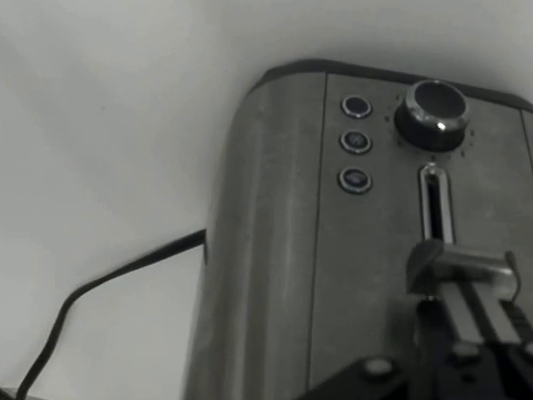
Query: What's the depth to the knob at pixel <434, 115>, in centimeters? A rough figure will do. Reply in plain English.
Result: The knob at pixel <434, 115> lies at roughly 22 centimeters from the camera.
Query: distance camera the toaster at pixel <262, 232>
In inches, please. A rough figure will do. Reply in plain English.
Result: From where the picture was taken, the toaster at pixel <262, 232> is about 8 inches away.
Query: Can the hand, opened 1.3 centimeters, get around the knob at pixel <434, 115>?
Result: No.
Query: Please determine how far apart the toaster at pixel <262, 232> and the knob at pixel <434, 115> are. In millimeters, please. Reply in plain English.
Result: The 3D distance between the toaster at pixel <262, 232> and the knob at pixel <434, 115> comes to 77 millimeters.
